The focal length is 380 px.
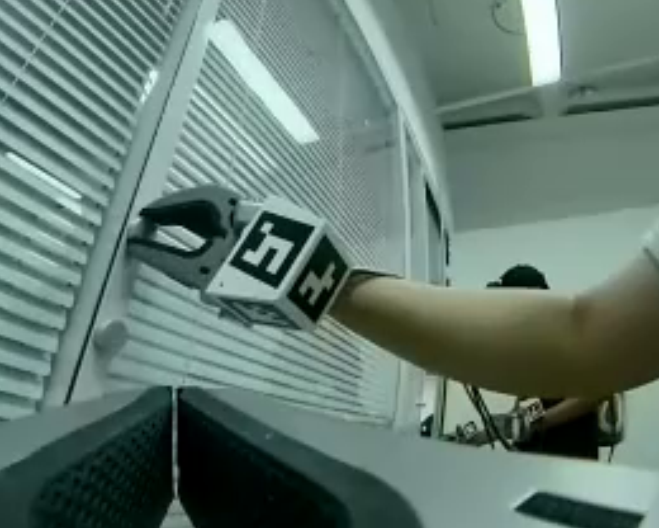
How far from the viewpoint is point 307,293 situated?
0.278 meters

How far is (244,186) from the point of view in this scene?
586 millimetres

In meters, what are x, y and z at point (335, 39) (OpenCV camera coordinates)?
(0.063, -0.716, 1.161)

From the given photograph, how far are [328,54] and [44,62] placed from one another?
930 mm

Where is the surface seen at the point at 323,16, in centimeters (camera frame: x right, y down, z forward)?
(2.9, -75.7, 108.3)

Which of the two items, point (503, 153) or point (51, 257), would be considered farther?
point (503, 153)

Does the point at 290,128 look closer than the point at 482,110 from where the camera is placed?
Yes

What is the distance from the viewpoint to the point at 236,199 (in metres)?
0.342

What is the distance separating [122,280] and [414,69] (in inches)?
117.08

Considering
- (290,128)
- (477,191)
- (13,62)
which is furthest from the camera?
(477,191)

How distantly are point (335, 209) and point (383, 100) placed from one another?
0.948 metres

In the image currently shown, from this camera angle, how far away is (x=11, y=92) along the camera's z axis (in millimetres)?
240

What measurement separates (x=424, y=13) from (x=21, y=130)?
3.490m

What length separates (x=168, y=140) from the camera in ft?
1.323

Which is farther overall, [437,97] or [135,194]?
[437,97]

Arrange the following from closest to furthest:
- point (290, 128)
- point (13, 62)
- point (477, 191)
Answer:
point (13, 62) < point (290, 128) < point (477, 191)

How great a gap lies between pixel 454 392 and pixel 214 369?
100.82 inches

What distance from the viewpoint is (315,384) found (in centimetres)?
78.3

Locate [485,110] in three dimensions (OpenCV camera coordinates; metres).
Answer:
(1.681, -1.496, 3.960)

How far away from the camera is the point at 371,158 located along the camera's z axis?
130.7 centimetres

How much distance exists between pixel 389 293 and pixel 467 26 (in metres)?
3.565

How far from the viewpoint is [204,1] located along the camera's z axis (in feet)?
1.583

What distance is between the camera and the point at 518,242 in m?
3.358
